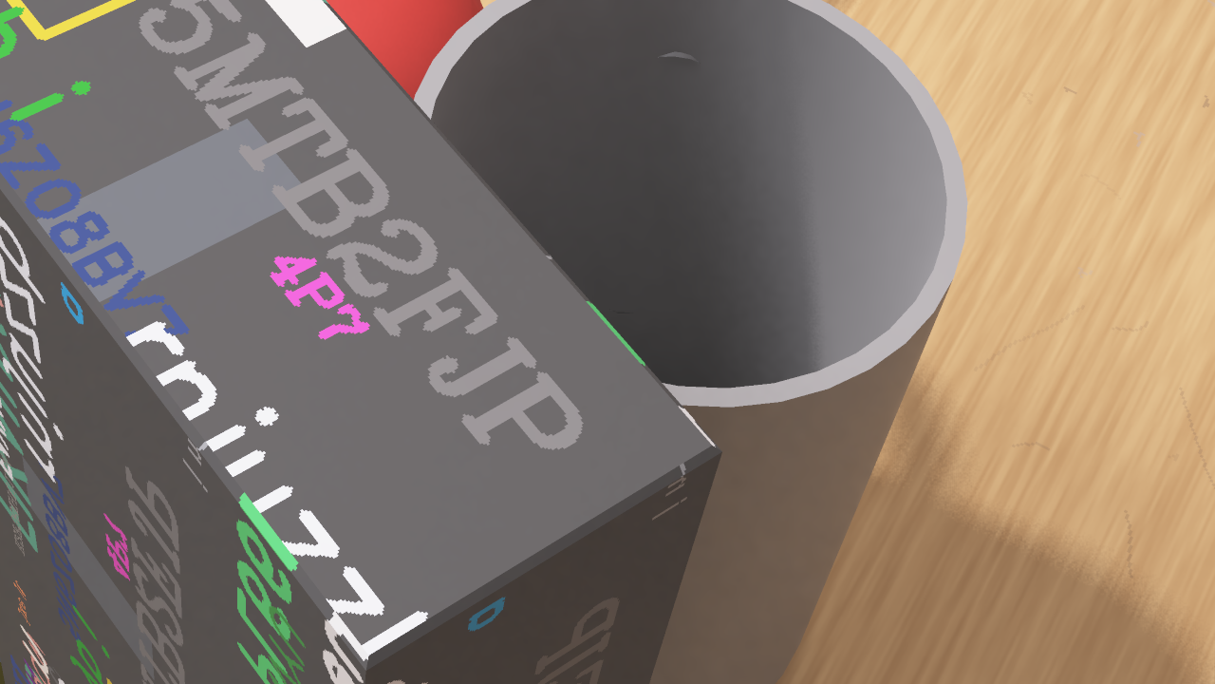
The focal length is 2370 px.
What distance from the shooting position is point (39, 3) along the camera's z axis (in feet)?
0.80

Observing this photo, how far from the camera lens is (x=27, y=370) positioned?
0.845 feet

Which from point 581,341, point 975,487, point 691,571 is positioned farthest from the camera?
point 975,487

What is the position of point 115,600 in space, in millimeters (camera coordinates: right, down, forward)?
(-57, 30, 275)

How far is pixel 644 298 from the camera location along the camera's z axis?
425 mm

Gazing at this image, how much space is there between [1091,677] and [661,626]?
192 millimetres

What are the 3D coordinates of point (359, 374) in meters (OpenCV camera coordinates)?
(-0.024, 0.003, 0.224)

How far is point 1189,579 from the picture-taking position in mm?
440

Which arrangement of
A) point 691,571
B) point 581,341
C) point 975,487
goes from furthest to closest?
point 975,487
point 691,571
point 581,341

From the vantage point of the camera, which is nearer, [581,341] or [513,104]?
[581,341]

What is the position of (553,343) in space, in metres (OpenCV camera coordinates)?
(-0.005, 0.000, 0.229)

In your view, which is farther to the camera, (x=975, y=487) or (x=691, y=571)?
(x=975, y=487)

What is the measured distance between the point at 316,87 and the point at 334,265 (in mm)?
23

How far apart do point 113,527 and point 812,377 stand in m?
0.10

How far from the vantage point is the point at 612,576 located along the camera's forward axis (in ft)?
0.76

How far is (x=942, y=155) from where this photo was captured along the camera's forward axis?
1.124 feet

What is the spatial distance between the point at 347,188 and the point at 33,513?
7.7 centimetres

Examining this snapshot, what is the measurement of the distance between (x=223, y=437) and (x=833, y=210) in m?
0.18

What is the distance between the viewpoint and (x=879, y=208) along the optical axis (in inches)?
14.47

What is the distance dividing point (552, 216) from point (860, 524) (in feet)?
0.28

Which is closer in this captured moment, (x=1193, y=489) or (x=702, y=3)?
(x=702, y=3)

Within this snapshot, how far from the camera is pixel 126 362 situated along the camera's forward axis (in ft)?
0.74

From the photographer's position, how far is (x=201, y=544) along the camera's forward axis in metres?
0.23
